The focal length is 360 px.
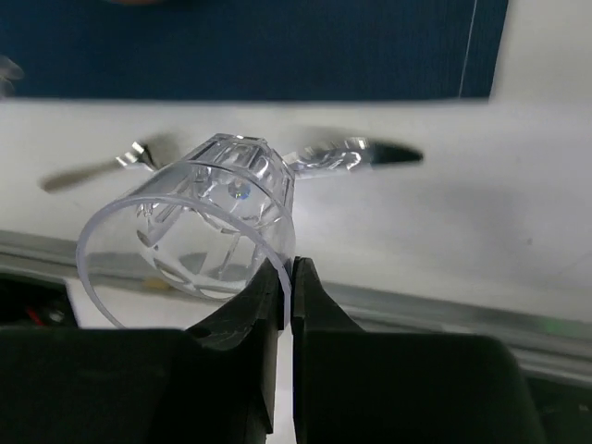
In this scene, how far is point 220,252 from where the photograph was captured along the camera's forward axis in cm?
16.2

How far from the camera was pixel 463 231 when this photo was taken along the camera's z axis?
26.9 centimetres

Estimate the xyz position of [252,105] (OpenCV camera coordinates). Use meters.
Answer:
(-0.039, -0.086, 0.274)

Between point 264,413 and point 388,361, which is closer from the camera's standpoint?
point 388,361

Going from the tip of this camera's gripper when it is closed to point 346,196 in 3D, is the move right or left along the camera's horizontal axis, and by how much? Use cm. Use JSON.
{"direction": "right", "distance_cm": 3.9}

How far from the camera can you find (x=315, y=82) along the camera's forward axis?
0.252 m

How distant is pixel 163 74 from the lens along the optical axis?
0.917ft

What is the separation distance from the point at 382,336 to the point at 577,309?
0.312m

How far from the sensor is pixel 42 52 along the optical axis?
300 mm

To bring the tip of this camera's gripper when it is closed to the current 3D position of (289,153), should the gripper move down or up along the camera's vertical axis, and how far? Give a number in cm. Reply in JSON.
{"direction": "up", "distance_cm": 7.0}

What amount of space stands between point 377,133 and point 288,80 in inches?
2.90

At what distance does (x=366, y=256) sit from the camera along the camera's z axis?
29.8cm

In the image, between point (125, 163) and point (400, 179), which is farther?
point (125, 163)

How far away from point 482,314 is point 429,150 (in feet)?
0.470

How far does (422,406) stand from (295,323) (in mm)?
56

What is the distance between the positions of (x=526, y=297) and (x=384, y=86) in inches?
7.57

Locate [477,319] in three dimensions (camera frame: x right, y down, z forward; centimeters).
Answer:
(14.2, 8.2, 29.4)

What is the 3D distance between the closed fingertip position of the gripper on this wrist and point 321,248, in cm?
15.9

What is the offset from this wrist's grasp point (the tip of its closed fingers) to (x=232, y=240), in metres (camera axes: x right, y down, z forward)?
(-0.026, -0.010, 0.015)

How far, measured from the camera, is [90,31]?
282mm

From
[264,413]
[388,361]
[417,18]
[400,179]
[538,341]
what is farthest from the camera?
[538,341]

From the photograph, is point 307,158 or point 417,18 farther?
point 307,158

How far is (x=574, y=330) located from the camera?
10.86 inches

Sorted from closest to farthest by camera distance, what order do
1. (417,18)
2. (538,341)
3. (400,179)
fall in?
(417,18) < (400,179) < (538,341)

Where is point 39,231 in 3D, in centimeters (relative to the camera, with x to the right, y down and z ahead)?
(-29.1, 1.3, 39.4)

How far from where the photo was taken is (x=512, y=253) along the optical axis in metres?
0.265

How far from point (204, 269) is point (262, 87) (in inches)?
6.18
